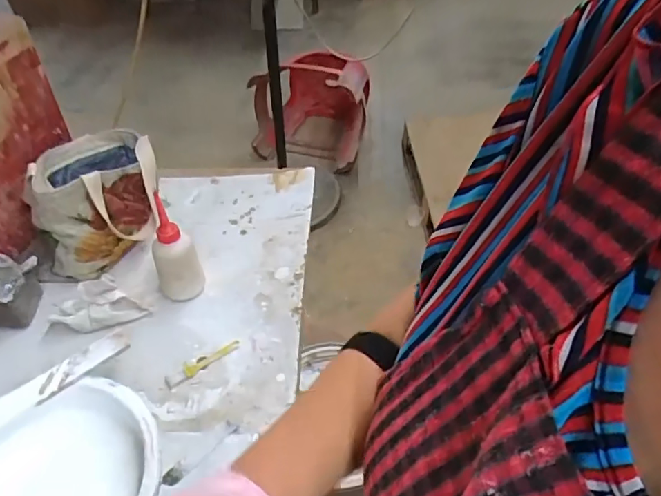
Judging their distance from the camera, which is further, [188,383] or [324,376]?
[188,383]

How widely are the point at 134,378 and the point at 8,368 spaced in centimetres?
18.3

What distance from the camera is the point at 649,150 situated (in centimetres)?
17.8

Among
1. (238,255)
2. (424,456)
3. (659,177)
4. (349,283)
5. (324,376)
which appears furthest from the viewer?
(349,283)

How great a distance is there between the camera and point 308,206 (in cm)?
86.0

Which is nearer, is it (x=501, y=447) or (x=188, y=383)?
(x=501, y=447)

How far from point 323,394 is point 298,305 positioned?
14.27 inches

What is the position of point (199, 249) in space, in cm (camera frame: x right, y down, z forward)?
(-20.8, 0.2, 81.2)

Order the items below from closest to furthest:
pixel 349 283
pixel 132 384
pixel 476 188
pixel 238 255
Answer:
pixel 476 188
pixel 132 384
pixel 238 255
pixel 349 283

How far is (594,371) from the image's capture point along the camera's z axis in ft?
0.593

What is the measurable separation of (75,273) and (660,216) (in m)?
0.757

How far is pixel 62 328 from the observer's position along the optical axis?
0.685 metres

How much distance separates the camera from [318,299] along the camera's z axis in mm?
1633

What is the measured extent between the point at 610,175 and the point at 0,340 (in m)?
0.768

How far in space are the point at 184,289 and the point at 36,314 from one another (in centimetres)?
21.8

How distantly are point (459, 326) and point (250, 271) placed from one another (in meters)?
0.563

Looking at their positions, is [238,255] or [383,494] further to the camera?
[238,255]

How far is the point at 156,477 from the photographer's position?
47.8 centimetres

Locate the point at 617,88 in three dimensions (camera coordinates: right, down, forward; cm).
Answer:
(10.7, -5.9, 19.0)

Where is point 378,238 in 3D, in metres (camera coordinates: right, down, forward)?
(0.175, -0.034, 1.839)

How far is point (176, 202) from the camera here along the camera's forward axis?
0.909 m

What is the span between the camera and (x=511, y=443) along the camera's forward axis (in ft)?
0.595

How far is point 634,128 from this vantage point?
0.602ft
